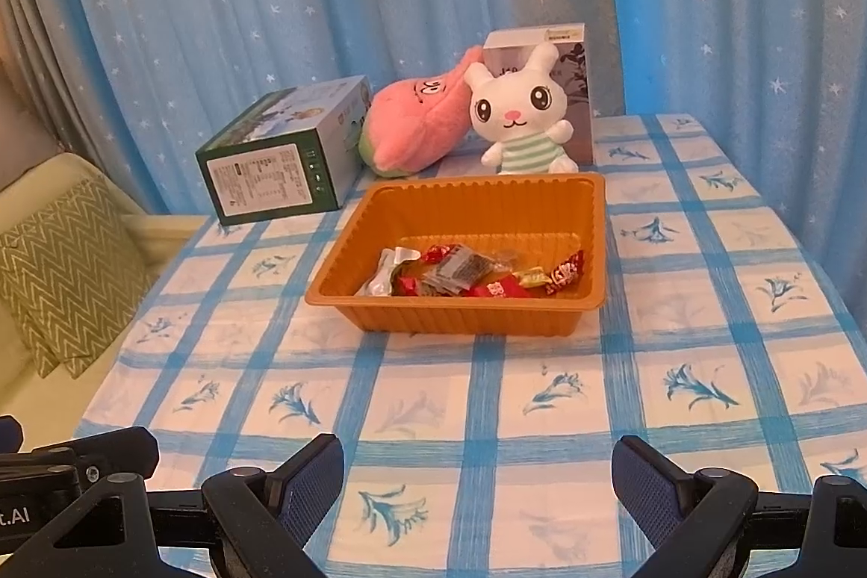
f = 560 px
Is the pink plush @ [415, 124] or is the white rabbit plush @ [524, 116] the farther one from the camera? The pink plush
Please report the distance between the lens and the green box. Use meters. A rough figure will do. Around 0.73 m
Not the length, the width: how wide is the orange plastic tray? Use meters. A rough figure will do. Around 0.28 m
